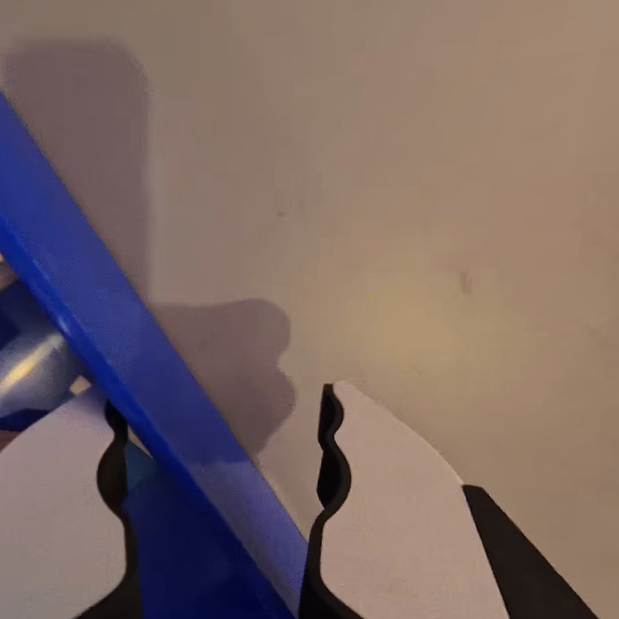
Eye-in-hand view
the spot at pixel (488,525) distance from viewpoint: 84 mm
the spot at pixel (469,605)–the spot at pixel (180,24) distance: 189 mm
the spot at pixel (469,605)/the spot at pixel (427,332) closer to camera: The spot at pixel (469,605)
camera-to-spot at pixel (320,29) distance: 188 mm
camera range to the spot at pixel (180,24): 184 mm
the spot at pixel (186,27) depth (from camera): 184 mm
